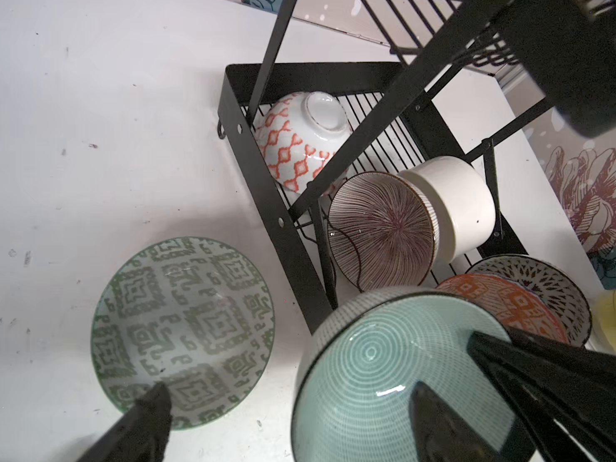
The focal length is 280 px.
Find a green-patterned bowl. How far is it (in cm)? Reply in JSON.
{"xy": [185, 319], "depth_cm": 23.7}
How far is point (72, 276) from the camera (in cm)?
22.5
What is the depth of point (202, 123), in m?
0.32
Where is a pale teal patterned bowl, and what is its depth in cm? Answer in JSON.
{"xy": [391, 340], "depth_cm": 16.5}
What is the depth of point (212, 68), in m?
0.36
